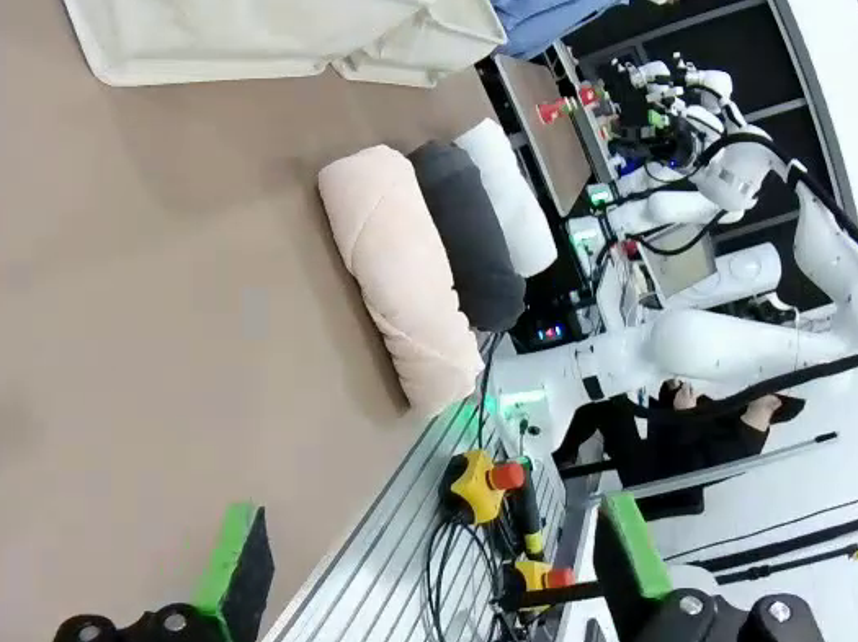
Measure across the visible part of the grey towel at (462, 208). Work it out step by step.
Actual size ≈ 20.6 cm
Edge pixels: (440, 144), (504, 329)
Size in pixels = √((504 - 440)² + (329 - 144)²) = 196 px
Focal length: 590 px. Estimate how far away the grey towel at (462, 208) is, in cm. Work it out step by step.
Distance = focal length × actual size / size in pixels = 590 × 20.6 / 196 = 62.0 cm
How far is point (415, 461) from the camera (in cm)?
76.6
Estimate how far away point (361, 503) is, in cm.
40.7
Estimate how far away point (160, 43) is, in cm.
28.9
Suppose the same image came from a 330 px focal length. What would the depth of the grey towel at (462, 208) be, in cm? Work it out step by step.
Distance = focal length × actual size / size in pixels = 330 × 20.6 / 196 = 34.7 cm
